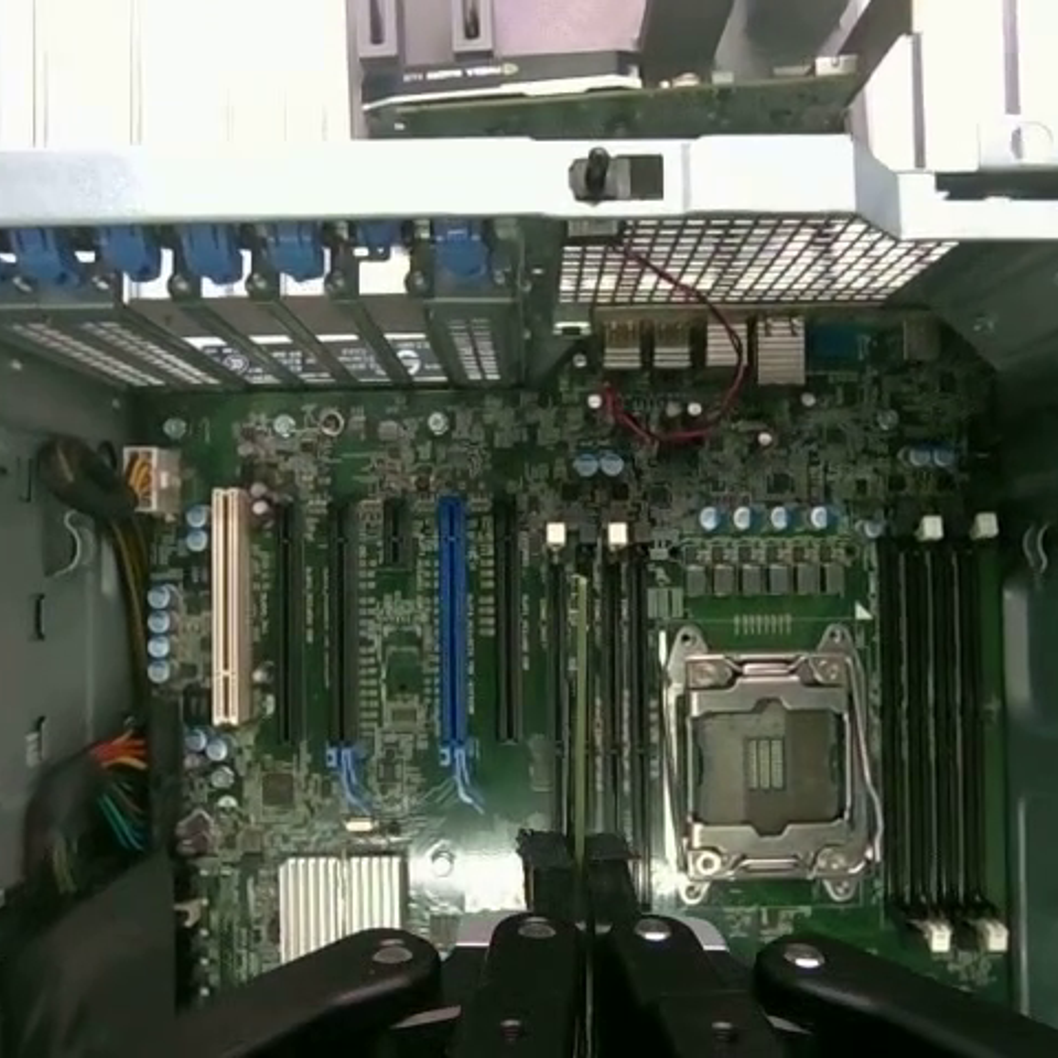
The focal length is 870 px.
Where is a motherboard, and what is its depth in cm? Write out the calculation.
Pixel: (459, 622)
Endpoints: (154, 681), (1000, 655)
Size in pixels = sqrt((1000 - 154)^2 + (681 - 655)^2) = 846 px
True size: about 31.7 cm
Distance from the camera = focal length * true size / size in pixels = 870 * 31.7 / 846 = 32.6 cm
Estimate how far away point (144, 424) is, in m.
0.331
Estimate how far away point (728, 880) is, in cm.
32.3
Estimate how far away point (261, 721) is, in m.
0.326
